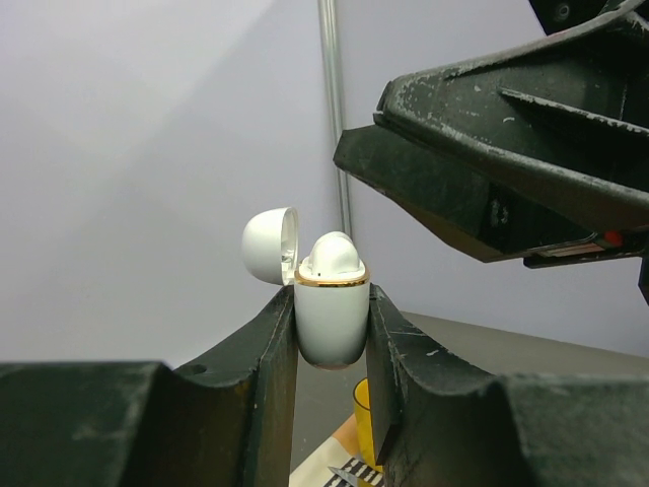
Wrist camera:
Prompt: The spot at pixel (423, 182): more than 9.3 cm from the lens or not?
Response: Yes.

Prompt: Is the spot at pixel (162, 292) or the spot at pixel (364, 252) the nearer one?
Response: The spot at pixel (162, 292).

Prompt: Which is further into the scene, the spot at pixel (222, 58) or the spot at pixel (101, 396)?
Response: The spot at pixel (222, 58).

Prompt: how much further is the spot at pixel (218, 254) than the spot at pixel (440, 132) from the cam
Response: 73.6 cm.

Prompt: How distant is the spot at pixel (218, 254) from the spot at pixel (423, 182)?
Response: 74.6 cm.

Prompt: Can you estimate how far the spot at pixel (364, 252) is from the spot at pixel (101, 396)?
Response: 107.0 cm.

Prompt: If you stretched a string from the spot at pixel (440, 132) straight to the spot at pixel (222, 58), how long would it be?
Response: 83.4 cm.

